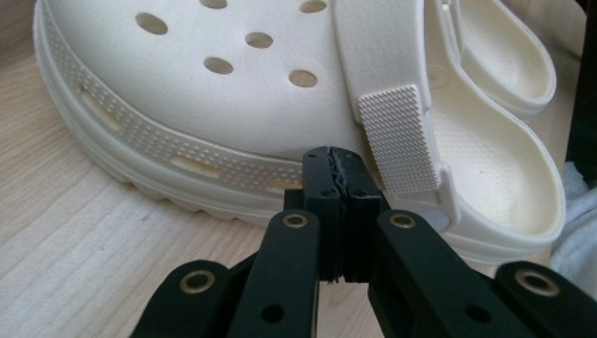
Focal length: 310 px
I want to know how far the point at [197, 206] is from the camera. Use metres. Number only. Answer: 0.135
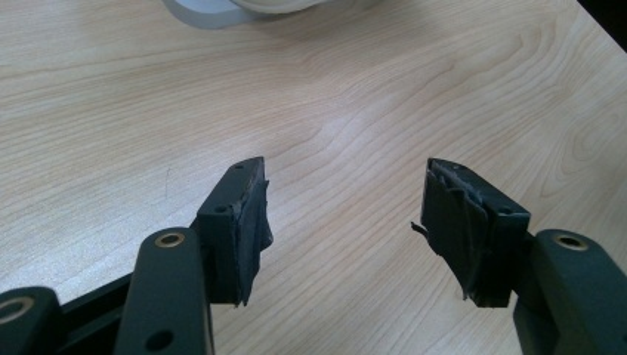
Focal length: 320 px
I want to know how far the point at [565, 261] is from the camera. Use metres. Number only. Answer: 0.061
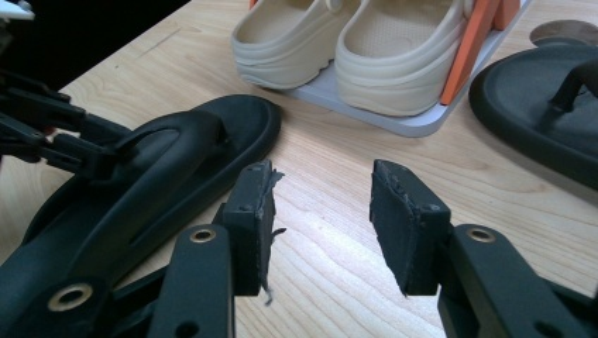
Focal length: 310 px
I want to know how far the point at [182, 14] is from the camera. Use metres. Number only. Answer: 0.524
